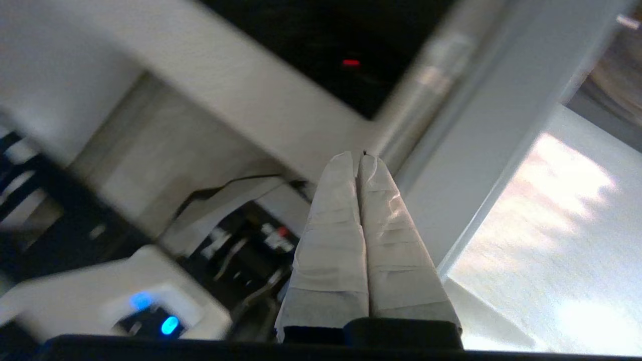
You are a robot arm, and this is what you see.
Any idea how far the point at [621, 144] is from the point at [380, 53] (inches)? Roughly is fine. 13 in
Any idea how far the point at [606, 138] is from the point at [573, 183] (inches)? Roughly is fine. 3 in
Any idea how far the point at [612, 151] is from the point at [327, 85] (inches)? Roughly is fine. 14 in
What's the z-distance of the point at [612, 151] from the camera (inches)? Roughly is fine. 16 in
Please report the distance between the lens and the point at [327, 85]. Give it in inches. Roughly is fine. 16 in
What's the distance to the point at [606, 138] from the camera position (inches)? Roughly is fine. 16 in
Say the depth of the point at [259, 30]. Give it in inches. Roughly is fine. 16 in
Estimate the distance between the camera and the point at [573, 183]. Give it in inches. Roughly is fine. 15 in
